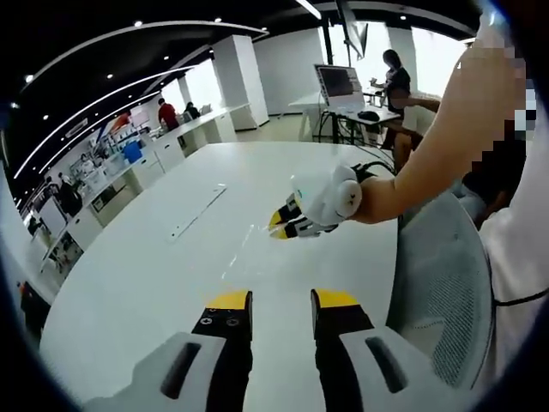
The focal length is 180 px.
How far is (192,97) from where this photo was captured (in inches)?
184.23

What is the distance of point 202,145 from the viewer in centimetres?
326.6

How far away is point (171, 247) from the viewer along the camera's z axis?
18.23 inches

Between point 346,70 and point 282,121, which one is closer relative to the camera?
point 346,70

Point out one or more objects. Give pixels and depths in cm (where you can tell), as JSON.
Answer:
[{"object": "monitor", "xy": [336, 83], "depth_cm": 74.3}, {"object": "clear plastic zip bag", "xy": [244, 249]}, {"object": "white tabletop", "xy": [137, 283], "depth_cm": 36.7}, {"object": "grey mesh chair", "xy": [443, 292]}, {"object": "thin strip", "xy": [197, 211], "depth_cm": 57.9}]

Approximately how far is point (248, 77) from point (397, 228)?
4.41 m

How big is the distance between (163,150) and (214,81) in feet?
11.36

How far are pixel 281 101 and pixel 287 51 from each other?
147.8 cm

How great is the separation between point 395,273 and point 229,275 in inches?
14.38

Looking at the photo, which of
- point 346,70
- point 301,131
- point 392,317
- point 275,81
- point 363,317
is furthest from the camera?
point 275,81

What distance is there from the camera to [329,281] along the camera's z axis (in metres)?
0.32

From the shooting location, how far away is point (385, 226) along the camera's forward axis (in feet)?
1.28

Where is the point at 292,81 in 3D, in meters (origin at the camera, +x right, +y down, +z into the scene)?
(0.349, -3.166, 3.818)

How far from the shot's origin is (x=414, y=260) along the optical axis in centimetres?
27.4

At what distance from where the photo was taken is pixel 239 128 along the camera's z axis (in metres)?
4.16

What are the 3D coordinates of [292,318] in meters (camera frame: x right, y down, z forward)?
(0.023, 0.199, 0.276)

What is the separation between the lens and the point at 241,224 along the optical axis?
0.49 meters

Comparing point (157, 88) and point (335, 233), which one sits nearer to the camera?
point (335, 233)
